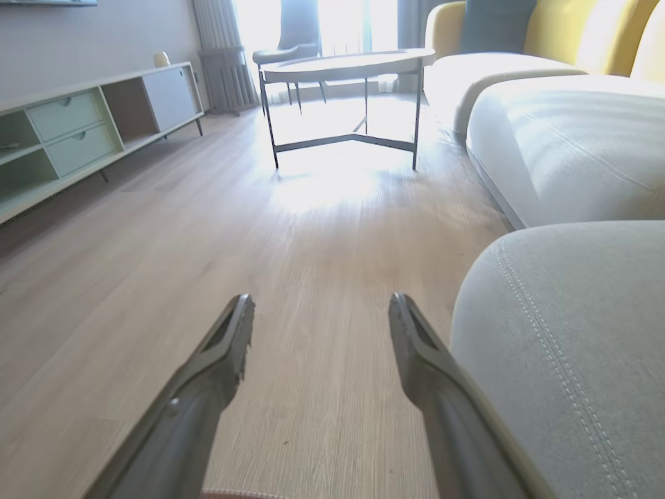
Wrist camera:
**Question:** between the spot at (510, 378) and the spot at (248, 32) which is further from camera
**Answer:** The spot at (248, 32).

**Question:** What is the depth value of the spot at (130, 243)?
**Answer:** Approx. 1.2 m.

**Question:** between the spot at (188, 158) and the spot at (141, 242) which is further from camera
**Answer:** The spot at (188, 158).

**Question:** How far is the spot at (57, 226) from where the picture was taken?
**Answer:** Approx. 1.4 m.

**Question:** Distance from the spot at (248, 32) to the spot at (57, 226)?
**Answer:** Approx. 2.6 m.

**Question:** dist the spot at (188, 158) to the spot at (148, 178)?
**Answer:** Approx. 0.3 m.

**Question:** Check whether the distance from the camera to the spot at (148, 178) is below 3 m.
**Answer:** Yes.

